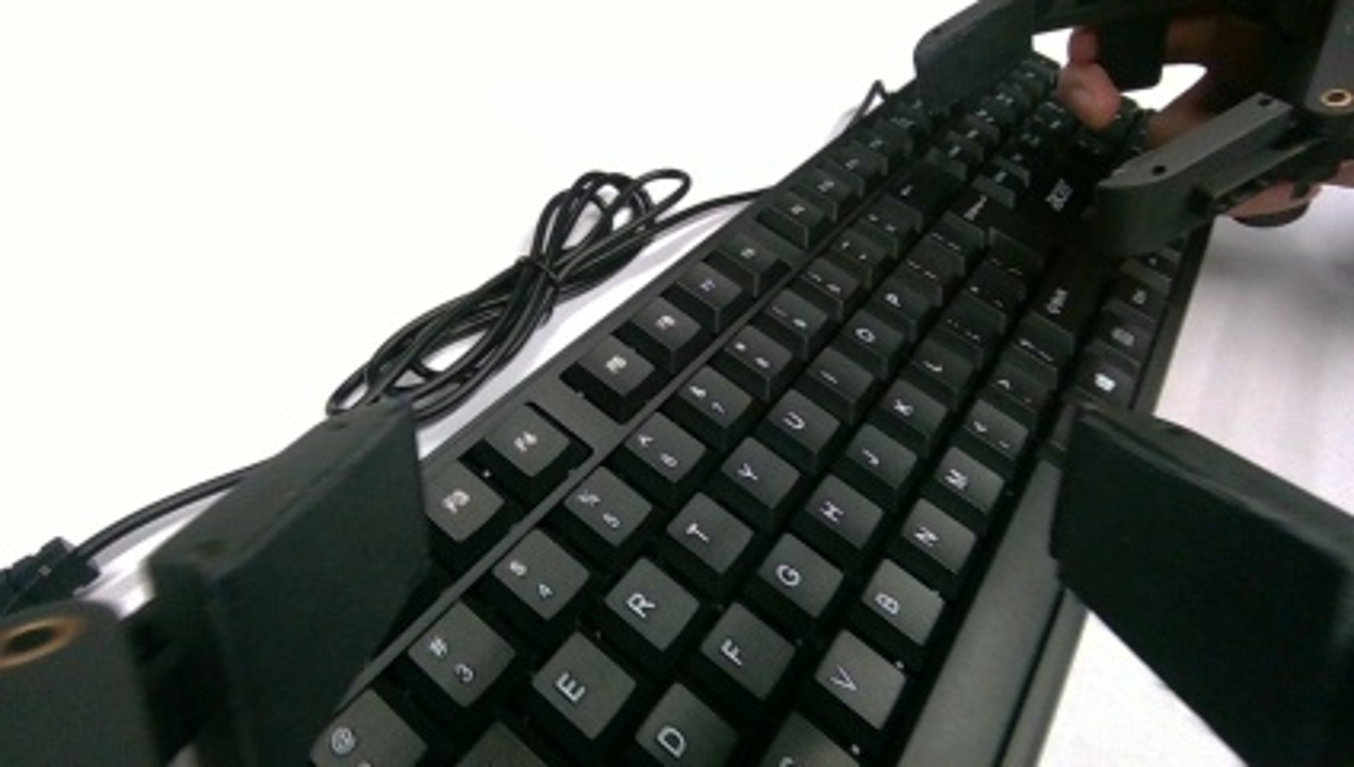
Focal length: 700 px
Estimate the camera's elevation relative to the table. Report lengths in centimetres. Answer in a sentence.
It's 14.4cm up.
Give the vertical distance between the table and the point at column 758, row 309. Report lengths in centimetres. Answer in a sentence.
Its height is 1.6cm.
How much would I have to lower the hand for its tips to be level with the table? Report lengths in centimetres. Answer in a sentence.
The drop is 5.4cm.
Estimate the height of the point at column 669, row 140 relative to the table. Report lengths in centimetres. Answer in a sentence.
Its height is 0.0cm.
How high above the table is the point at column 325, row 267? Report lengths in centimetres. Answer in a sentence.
It's 0.0cm up.
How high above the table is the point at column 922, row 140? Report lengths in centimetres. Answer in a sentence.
Its height is 1.7cm.
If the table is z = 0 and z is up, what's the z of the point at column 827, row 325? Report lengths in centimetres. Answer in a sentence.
Its height is 1.8cm.
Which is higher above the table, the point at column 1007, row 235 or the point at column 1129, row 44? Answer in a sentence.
The point at column 1129, row 44 is higher.
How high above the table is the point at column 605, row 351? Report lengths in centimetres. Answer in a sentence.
It's 2.1cm up.
